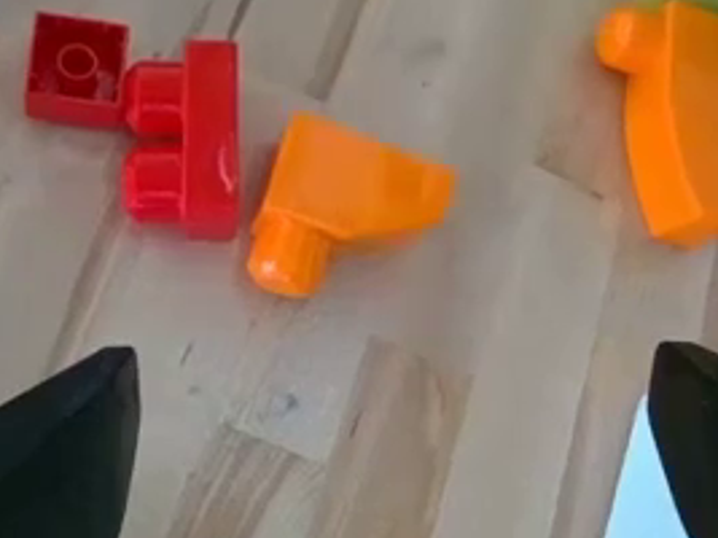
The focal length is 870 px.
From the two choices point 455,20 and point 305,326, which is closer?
point 305,326

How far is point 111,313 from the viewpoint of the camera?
0.964 feet

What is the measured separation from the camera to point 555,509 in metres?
0.33

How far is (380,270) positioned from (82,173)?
114 millimetres

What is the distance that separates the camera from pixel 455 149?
350 millimetres

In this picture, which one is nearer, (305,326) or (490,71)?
(305,326)

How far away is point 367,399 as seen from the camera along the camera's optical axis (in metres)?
0.31

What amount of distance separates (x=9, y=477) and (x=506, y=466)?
272 mm

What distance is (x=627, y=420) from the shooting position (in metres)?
0.34

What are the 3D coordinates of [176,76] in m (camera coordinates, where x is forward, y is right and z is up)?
(0.294, -0.063, 0.066)

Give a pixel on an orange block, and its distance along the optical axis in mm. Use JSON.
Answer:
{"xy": [342, 195], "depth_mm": 296}

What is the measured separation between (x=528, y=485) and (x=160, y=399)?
0.14 m

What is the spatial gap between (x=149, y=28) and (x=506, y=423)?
200 mm

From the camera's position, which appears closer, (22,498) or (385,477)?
(22,498)

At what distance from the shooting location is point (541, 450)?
0.33 metres

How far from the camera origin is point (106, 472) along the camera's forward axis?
94 millimetres

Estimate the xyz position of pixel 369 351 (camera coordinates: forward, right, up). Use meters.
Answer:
(0.319, 0.003, -0.029)

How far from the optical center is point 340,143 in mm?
301
